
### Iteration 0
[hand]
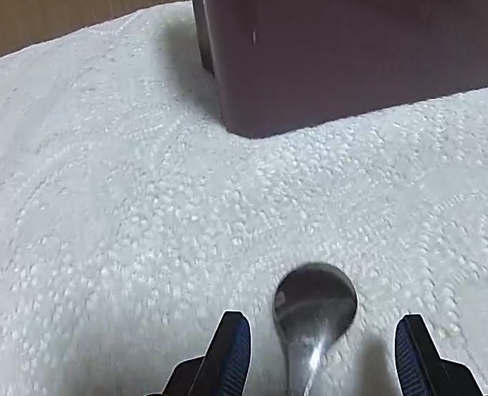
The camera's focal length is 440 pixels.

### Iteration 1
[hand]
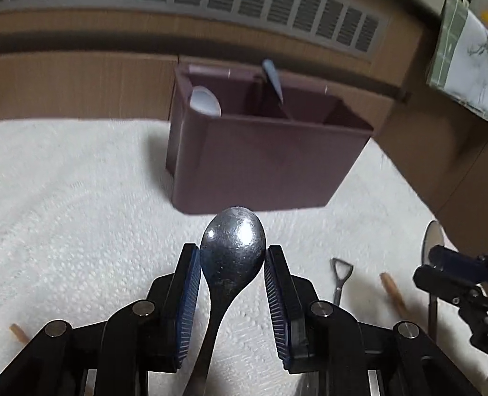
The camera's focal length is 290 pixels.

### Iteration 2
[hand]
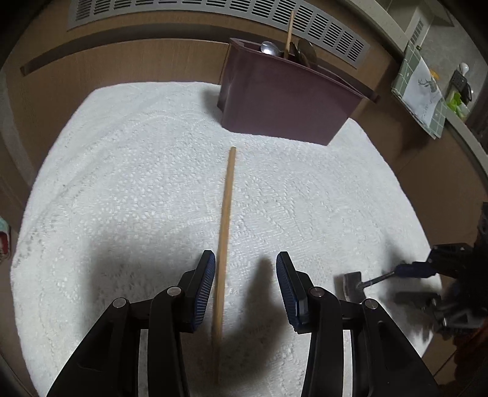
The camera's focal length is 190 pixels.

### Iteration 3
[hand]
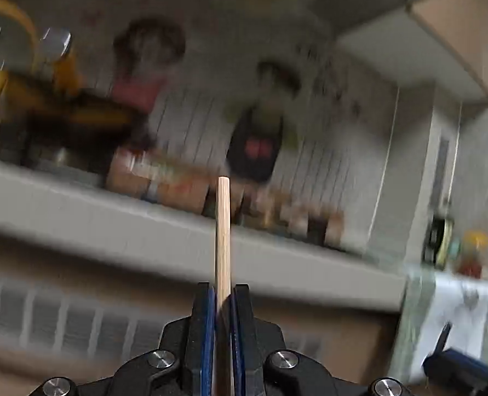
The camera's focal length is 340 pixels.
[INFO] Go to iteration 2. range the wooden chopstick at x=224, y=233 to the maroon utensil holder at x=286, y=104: 16.0 centimeters.
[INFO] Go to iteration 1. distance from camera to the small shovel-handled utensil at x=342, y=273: 25.8 centimeters.
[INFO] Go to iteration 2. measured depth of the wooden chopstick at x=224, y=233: 13.9 centimeters.
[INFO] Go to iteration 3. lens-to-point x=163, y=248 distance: 30.4 centimeters.
